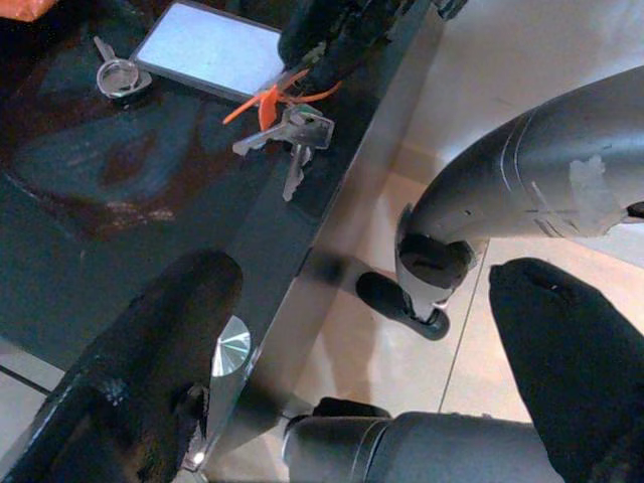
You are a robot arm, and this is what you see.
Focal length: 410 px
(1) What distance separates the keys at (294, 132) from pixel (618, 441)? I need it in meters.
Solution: 0.189
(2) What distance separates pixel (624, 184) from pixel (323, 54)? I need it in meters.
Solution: 0.174
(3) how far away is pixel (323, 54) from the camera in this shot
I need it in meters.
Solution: 0.206
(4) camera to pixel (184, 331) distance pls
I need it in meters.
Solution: 0.070
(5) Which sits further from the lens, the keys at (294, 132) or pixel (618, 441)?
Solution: keys at (294, 132)
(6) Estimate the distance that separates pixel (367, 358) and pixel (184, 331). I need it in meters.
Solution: 0.750
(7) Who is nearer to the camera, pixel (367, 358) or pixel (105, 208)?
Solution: pixel (105, 208)
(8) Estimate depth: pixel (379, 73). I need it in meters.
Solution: 0.240
